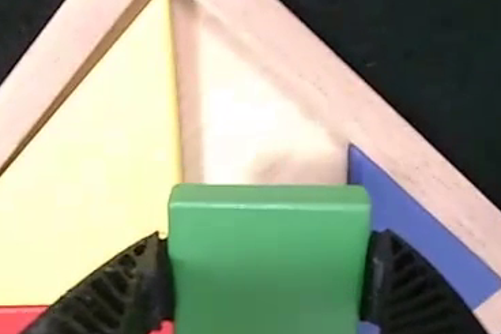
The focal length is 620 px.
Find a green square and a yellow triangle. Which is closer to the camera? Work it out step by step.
Green square: at (266, 258), depth: about 12.4 cm
Yellow triangle: at (87, 186), depth: about 14.8 cm
Compare the depths: 12.4 < 14.8
Closer: green square
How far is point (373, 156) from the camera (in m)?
0.146
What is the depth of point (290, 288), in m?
0.126
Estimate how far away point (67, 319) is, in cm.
10.3
